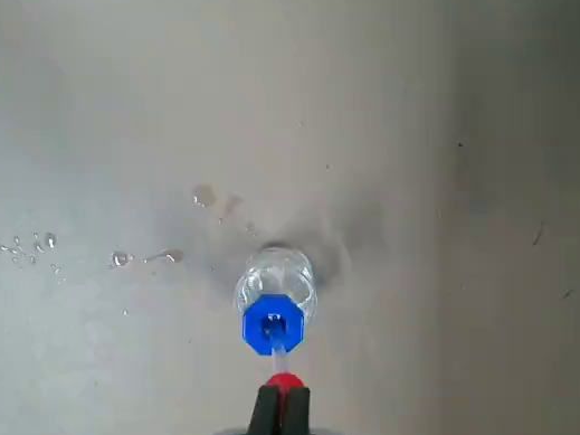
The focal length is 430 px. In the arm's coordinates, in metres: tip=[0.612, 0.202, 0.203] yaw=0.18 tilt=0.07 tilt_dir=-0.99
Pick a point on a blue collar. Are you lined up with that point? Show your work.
Blue collar: pixel (275, 323)
Going straight down, the gripper lands at: (290, 323)
Error right in the image ≈ -0.008 m
Error up in the image ≈ -0.002 m
Image right, in the arm's axes = (cos(yaw), sin(yaw)) = (cos(0.18), sin(0.18)) = (0.984, 0.179)
Image up, in the arm's axes = (-sin(yaw), cos(yaw)) = (-0.179, 0.984)
Move = error right × image right + error up × image up = -0.008 × (0.984, 0.179) + (-0.002) × (-0.179, 0.984) = (-0.008, -0.003) m
Goal = tip + move = (0.612, 0.202) + (-0.008, -0.003) = (0.604, 0.199) m
Distance to move = √((-0.008)² + (-0.003)²) = 0.009 m
Lined up (within 0.02 m)? 0.009 < 0.02, so yes
